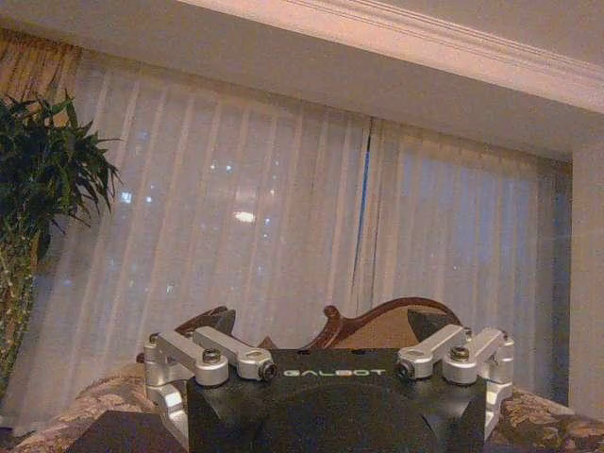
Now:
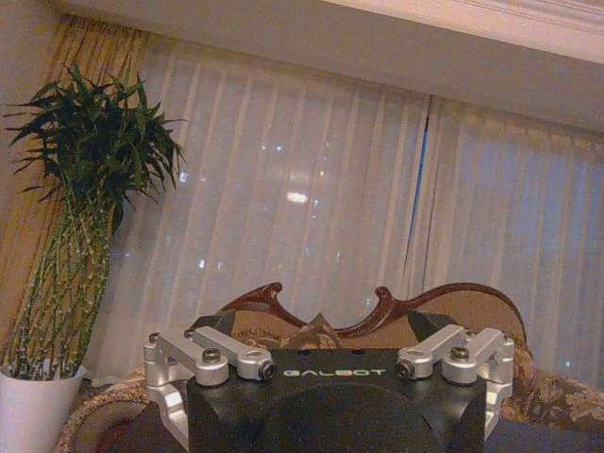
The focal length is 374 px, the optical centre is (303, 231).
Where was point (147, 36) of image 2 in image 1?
[79, 51]
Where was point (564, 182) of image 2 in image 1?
[496, 198]
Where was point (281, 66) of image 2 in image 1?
[224, 86]
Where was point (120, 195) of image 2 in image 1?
[46, 220]
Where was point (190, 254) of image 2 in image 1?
[129, 280]
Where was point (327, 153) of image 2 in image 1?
[273, 172]
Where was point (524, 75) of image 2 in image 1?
[454, 99]
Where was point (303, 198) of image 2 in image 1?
[250, 218]
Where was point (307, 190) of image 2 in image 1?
[254, 209]
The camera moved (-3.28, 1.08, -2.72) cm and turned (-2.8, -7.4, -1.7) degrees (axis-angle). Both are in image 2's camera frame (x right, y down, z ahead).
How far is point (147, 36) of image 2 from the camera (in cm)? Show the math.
Same point in image 1: (79, 51)
Lens distortion: small
Corrected for the turn = (79, 51) rotated by (2.8, 7.4, 1.7) degrees = (141, 35)
Disparity in x = 141 - 147 = -6 px, too small to triangulate
Depth by eye ≈ 253.3 cm
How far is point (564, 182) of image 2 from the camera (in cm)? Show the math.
Same point in image 1: (496, 198)
Lens distortion: small
Corrected for the turn = (496, 198) rotated by (2.8, 7.4, 1.7) degrees = (565, 183)
Disparity in x = 565 - 564 = 1 px, too small to triangulate
Depth by eye ≈ 280.0 cm
